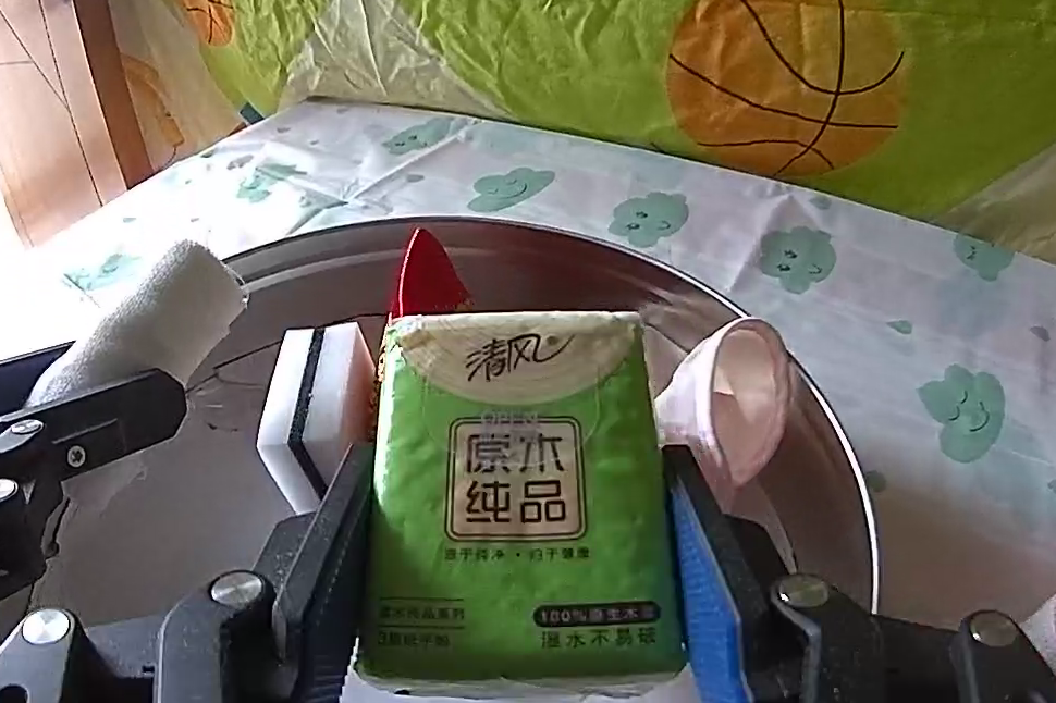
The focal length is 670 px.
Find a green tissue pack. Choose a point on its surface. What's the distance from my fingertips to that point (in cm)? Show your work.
Where the fingertips would meet: pixel (520, 472), depth: about 12.9 cm
Green tissue pack: pixel (522, 538), depth: about 9.8 cm
Forward = object depth - fingertip depth = 9.8 - 12.9 = -3.1 cm
Right of the fingertips: about 0.0 cm
Down from the fingertips: about 0.2 cm
Distance = sqrt(forward^2 + right^2 + down^2) = sqrt((-3.1)^2 + 0.0^2 + 0.2^2) = 3.1 cm
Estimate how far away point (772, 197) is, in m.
0.397
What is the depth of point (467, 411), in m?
0.111
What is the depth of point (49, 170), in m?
0.883
